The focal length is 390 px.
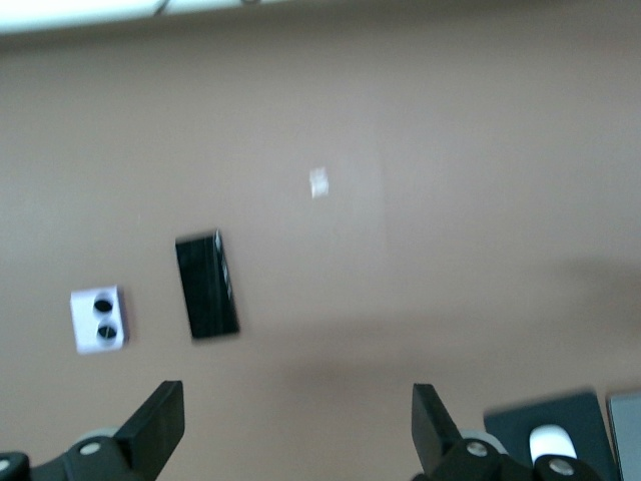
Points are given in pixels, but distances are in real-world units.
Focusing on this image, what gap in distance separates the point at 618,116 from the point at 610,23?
0.129m

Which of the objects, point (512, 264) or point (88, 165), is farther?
point (88, 165)

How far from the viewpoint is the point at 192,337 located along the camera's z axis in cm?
58.0

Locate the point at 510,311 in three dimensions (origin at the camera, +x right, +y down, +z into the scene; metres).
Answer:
(0.267, 0.095, 0.553)

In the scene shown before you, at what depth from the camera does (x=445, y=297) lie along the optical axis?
55.9 cm

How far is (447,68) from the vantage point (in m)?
0.553

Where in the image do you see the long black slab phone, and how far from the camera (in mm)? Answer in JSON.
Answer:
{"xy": [207, 285], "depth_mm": 577}

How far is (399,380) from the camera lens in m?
0.565

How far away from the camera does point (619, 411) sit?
53.8 centimetres

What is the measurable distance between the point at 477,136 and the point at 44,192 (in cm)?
65.8

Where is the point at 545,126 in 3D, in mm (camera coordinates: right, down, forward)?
(314, -167, 545)

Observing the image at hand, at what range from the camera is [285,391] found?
57.7 centimetres

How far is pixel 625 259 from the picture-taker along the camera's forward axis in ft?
1.775

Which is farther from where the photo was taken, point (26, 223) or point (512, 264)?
point (26, 223)

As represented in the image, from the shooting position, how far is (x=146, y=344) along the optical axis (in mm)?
591

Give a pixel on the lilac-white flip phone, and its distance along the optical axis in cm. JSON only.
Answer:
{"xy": [99, 320], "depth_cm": 58.0}

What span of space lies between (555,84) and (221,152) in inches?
19.23

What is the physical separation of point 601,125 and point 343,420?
0.560 m
